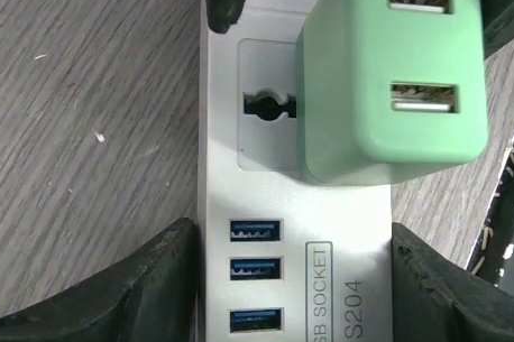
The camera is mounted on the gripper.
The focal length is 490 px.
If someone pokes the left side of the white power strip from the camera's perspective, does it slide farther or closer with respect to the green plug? Closer.
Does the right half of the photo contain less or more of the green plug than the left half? More.
